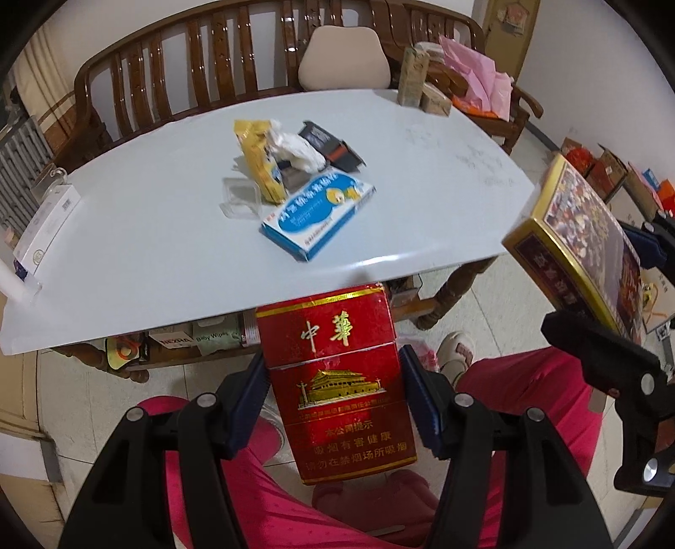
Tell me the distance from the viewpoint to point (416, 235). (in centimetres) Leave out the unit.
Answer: 26.3
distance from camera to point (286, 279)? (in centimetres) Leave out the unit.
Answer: 23.6
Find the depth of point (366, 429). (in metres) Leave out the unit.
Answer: 0.099
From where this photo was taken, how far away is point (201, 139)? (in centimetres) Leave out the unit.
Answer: 36.1
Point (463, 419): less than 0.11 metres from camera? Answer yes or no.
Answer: yes
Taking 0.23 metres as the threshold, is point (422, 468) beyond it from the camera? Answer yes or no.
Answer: yes
